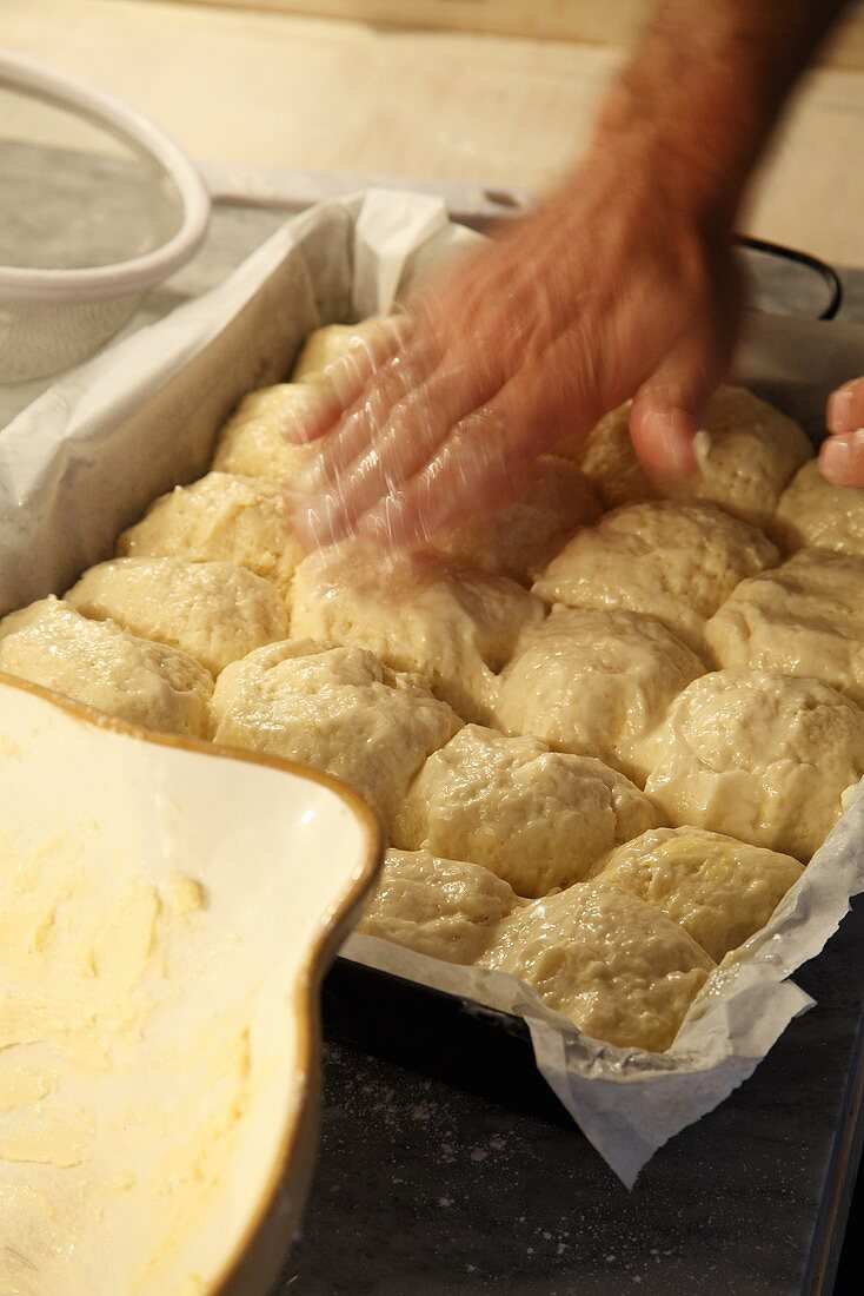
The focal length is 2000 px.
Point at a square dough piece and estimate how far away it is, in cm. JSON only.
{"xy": [518, 811], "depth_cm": 63.0}
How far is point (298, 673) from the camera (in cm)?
66.8
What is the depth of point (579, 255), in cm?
73.1
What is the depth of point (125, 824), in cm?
54.0
